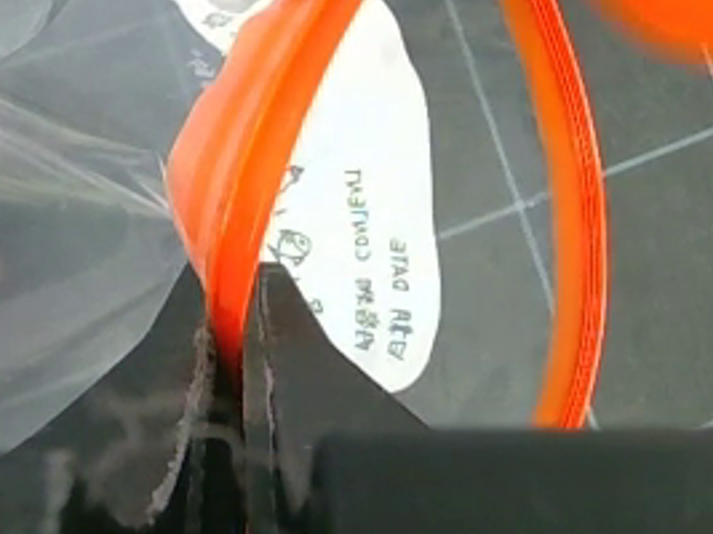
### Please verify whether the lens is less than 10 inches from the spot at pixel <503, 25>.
No

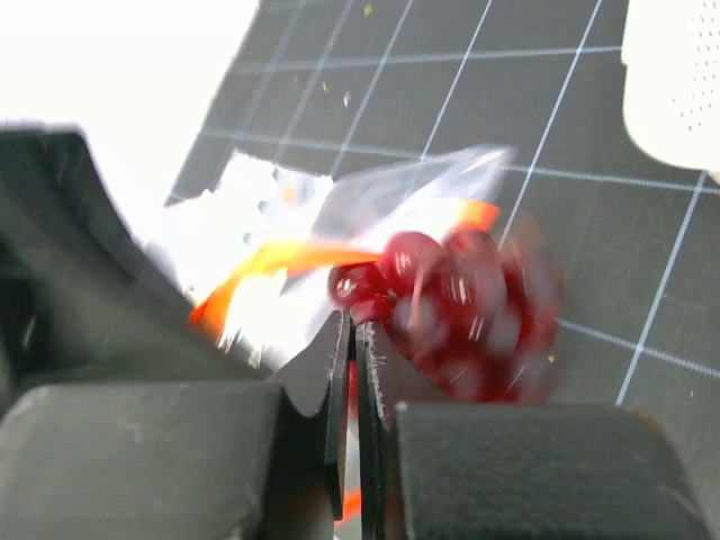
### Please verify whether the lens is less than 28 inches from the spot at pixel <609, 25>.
Yes

